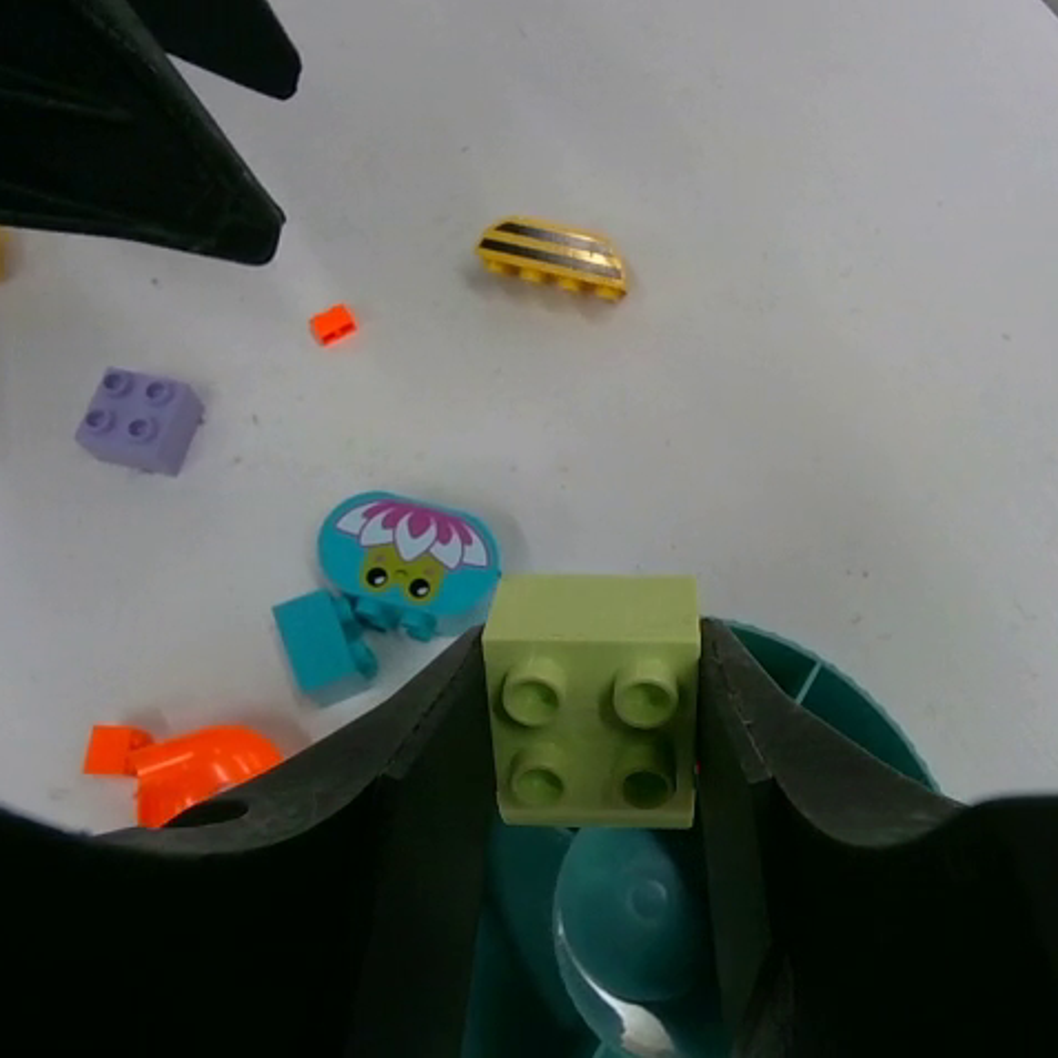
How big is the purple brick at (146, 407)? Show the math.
Actual size ≈ 3.5 cm
Endpoints: (123, 463), (159, 377)
Size in the image = sqrt((159 - 123)^2 + (463 - 377)^2) = 93 px
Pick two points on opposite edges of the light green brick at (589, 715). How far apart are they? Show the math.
Actual size ≈ 3.9 cm
Endpoints: (588, 824), (592, 578)
Size in the image = sqrt((592 - 588)^2 + (824 - 578)^2) = 246 px
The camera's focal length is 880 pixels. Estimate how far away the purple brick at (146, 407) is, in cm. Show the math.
Distance from the camera = focal length * actual size / size in the image = 880 * 3.5 / 93 = 33.1 cm
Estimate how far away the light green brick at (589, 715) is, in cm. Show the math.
Distance from the camera = focal length * actual size / size in the image = 880 * 3.9 / 246 = 14.0 cm
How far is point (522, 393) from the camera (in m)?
0.362
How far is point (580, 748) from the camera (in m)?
0.133
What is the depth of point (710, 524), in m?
0.350
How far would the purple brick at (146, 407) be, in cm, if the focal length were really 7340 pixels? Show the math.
Distance from the camera = focal length * actual size / size in the image = 7340 * 3.5 / 93 = 276.2 cm
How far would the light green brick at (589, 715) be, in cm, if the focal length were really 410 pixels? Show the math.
Distance from the camera = focal length * actual size / size in the image = 410 * 3.9 / 246 = 6.5 cm
